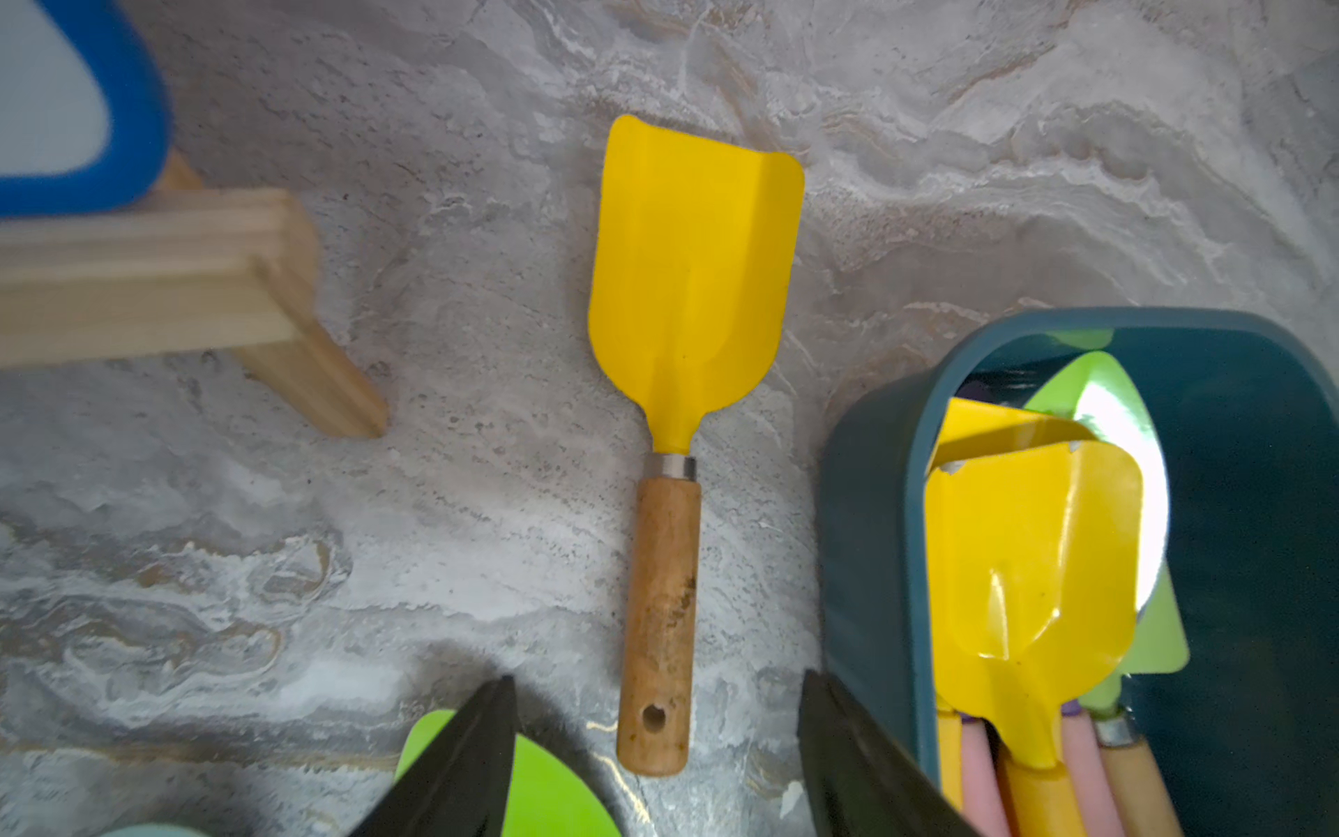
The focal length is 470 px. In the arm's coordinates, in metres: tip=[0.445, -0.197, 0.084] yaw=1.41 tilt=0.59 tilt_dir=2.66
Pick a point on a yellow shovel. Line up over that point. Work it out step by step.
Yellow shovel: at (699, 201)
Spot straight below the gripper: (625, 622)
Gap right in the image ≈ 0.026 m
Gap up in the image ≈ 0.127 m
Image right, in the arm's axes = (cos(yaw), sin(yaw)) = (cos(1.41), sin(1.41)) = (0.160, 0.987)
Image up, in the arm's axes = (-sin(yaw), cos(yaw)) = (-0.987, 0.160)
Move = gap right × image right + gap up × image up = 0.026 × (0.160, 0.987) + 0.127 × (-0.987, 0.160) = (-0.121, 0.046) m
Target = tip + move = (0.445, -0.197) + (-0.121, 0.046) = (0.324, -0.151) m
Distance to move = √((-0.121)² + 0.046²) = 0.129 m
Lined up before the move (within 0.02 m)? 0.129 ≥ 0.02, so no
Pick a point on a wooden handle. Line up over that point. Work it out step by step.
Wooden handle: at (662, 597)
Spot straight below the gripper: (625, 622)
Gap right in the image ≈ 0.011 m
Gap up in the image ≈ 0.007 m
Image right, in the arm's axes = (cos(yaw), sin(yaw)) = (cos(1.41), sin(1.41)) = (0.160, 0.987)
Image up, in the arm's axes = (-sin(yaw), cos(yaw)) = (-0.987, 0.160)
Move = gap right × image right + gap up × image up = 0.011 × (0.160, 0.987) + 0.007 × (-0.987, 0.160) = (-0.005, 0.012) m
Target = tip + move = (0.445, -0.197) + (-0.005, 0.012) = (0.440, -0.185) m
Distance to move = √((-0.005)² + 0.012²) = 0.013 m
Lined up before the move (within 0.02 m)? 0.013 < 0.02, so yes
